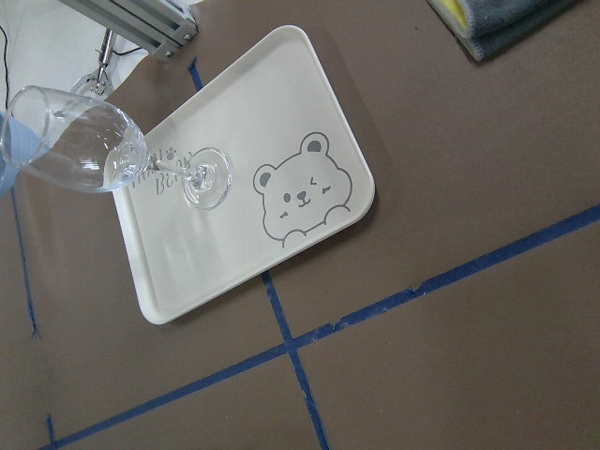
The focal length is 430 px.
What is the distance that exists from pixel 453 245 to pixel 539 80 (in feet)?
0.459

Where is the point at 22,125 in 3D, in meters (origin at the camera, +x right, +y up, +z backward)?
(-0.208, 0.073, -0.322)

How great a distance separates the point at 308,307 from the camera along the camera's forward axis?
0.402m

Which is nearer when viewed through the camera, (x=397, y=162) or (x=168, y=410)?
(x=397, y=162)

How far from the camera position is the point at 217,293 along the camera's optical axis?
1.461ft

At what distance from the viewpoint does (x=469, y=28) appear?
1.101 feet

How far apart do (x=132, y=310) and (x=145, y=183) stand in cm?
15.6

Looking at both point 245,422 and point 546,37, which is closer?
point 546,37

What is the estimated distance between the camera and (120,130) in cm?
35.2

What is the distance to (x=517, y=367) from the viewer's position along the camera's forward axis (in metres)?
0.312

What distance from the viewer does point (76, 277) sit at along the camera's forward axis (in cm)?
58.5

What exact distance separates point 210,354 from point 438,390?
23.4cm

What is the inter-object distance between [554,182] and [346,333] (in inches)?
7.99

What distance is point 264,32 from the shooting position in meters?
0.465

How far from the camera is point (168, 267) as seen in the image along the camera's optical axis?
1.632ft

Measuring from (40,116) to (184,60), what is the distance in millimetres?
237

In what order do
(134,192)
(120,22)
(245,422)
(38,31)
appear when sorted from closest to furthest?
(245,422)
(120,22)
(134,192)
(38,31)

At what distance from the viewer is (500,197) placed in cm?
33.1

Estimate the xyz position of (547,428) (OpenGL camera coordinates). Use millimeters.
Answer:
(170, -142, -298)

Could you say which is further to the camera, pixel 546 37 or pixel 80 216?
pixel 80 216

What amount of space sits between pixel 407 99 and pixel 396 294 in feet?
0.553

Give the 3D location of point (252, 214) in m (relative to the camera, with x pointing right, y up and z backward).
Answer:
(-0.050, 0.010, -0.445)

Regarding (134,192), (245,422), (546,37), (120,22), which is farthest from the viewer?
(134,192)
